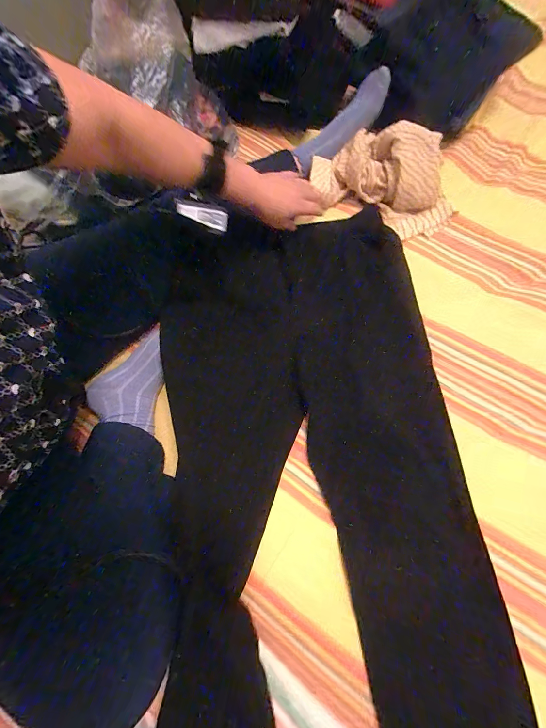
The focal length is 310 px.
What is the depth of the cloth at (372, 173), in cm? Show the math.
Opposite edges: (309, 178), (440, 178)
True size ≈ 23.5 cm
Apparent size = 440 - 309 = 131 px
Depth = focal length · true size / apparent size = 310 · 23.5 / 131 = 55.6 cm
